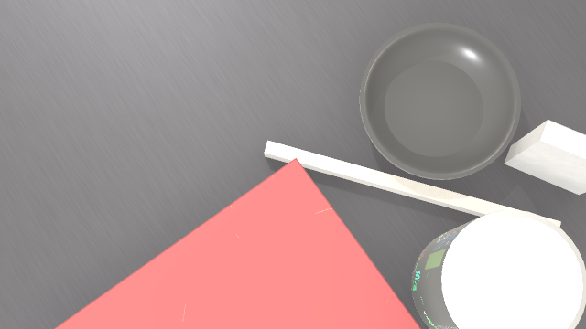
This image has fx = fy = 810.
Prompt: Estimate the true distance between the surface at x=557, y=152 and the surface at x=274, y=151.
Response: 171 mm.

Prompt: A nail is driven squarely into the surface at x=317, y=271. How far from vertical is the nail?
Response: 0°.

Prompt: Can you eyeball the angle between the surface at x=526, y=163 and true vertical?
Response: 0°.

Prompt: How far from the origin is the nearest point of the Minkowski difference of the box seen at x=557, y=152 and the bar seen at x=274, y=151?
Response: 24 mm.

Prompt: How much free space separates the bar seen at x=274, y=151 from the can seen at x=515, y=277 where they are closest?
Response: 9 mm.

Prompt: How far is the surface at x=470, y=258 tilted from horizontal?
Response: 0°.

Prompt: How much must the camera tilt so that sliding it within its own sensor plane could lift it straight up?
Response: 80°.

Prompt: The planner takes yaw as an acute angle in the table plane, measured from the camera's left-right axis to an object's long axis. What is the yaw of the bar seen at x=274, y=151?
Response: 16°.

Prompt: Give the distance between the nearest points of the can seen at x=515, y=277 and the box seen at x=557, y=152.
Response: 46 mm.

